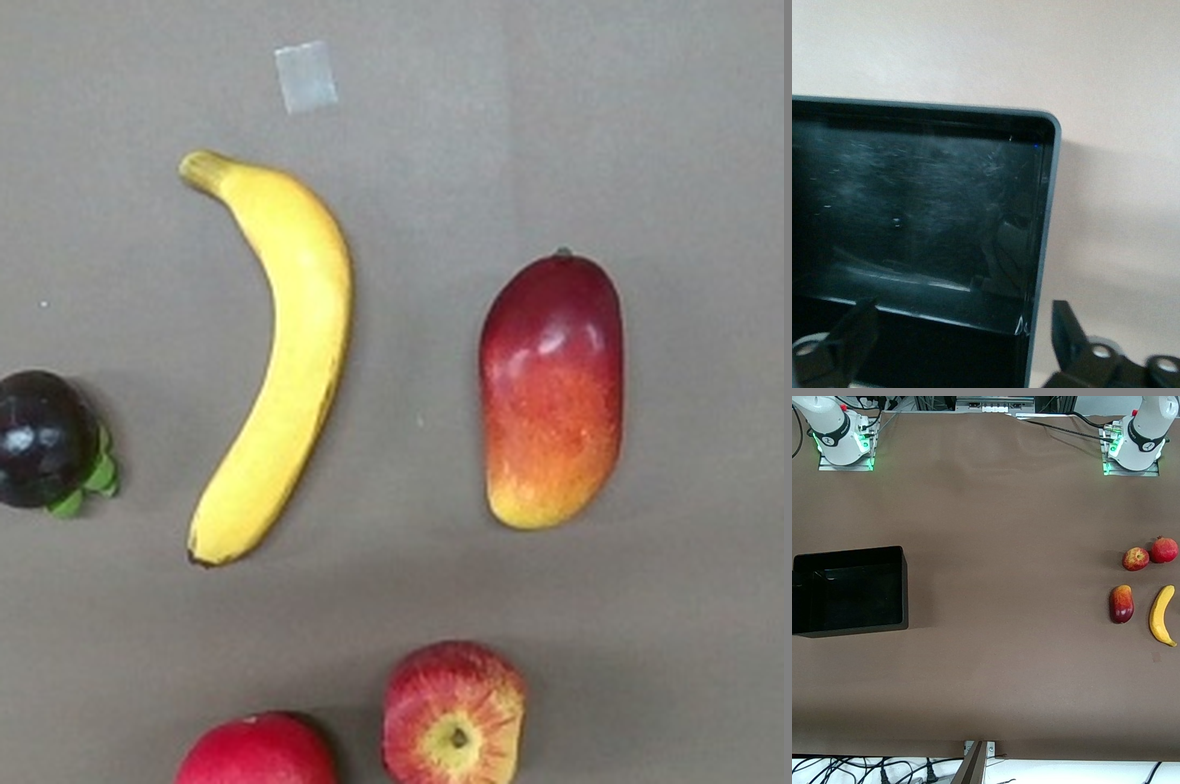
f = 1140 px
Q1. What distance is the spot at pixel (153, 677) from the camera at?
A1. 55.7 cm

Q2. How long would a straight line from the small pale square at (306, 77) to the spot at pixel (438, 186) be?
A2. 7.9 cm

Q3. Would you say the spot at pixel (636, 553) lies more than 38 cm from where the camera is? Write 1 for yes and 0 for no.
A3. 1

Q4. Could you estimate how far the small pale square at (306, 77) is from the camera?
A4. 52.7 cm

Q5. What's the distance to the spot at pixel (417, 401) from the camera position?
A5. 54.0 cm

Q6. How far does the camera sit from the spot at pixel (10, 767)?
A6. 56.4 cm

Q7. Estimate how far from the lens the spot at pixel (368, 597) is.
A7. 55.0 cm

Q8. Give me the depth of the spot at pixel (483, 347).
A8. 50.4 cm

